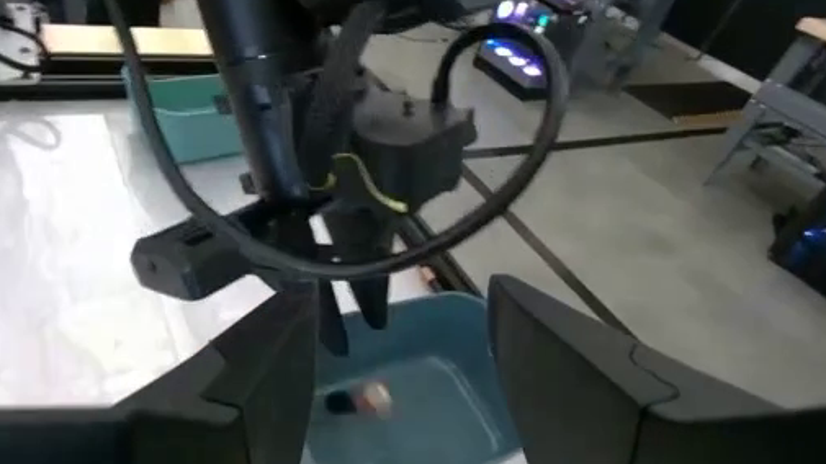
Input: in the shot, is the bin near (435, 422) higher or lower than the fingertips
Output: lower
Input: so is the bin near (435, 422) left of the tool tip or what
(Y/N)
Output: N
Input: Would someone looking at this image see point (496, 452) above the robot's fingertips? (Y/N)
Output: N
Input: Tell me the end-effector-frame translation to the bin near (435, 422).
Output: right 0.046 m, down 0.192 m, forward 0.182 m
